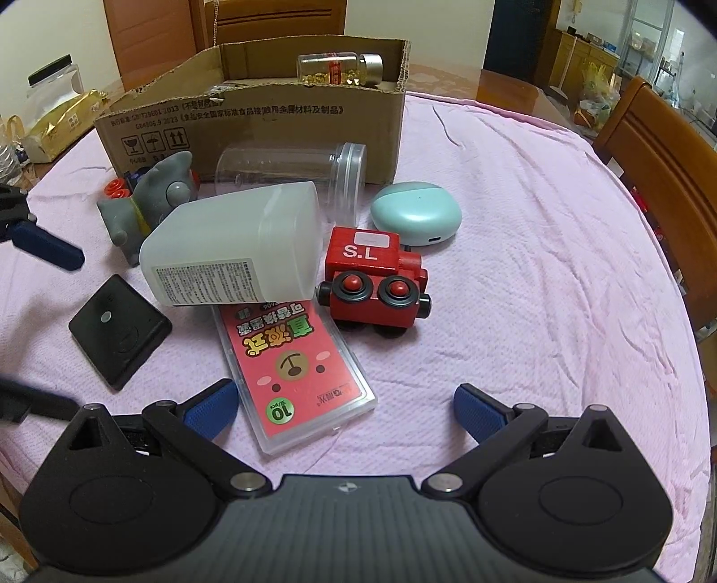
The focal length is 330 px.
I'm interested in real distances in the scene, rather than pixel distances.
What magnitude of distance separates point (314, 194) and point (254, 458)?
0.128 meters

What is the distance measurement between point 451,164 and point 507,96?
0.294m

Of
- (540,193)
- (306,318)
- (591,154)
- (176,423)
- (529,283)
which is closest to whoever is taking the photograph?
(176,423)

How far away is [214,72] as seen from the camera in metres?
0.335

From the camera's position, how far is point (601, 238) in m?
0.212

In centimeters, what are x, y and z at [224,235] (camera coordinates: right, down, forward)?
(-5.1, -3.0, 13.1)

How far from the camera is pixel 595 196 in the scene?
9.66 inches

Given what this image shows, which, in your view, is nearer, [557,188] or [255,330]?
[255,330]

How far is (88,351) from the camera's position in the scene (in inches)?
5.83

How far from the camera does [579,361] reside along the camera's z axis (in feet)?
0.512

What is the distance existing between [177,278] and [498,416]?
0.476 feet

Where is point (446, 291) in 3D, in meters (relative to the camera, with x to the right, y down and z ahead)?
(0.056, -0.009, 0.183)

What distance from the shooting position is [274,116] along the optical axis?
18.7 cm

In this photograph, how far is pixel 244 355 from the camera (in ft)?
0.488

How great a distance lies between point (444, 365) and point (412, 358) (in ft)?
0.054

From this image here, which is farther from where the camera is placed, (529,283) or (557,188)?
(557,188)

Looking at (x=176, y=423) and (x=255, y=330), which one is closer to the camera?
(x=176, y=423)

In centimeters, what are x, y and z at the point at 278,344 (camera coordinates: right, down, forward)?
(-3.2, 1.7, 15.3)

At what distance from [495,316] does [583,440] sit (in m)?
0.118

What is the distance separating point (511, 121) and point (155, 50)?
6.450 feet

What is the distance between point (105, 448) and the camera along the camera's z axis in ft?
0.181

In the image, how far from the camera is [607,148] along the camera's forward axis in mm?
378

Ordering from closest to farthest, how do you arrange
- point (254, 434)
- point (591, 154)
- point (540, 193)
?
point (254, 434) → point (540, 193) → point (591, 154)
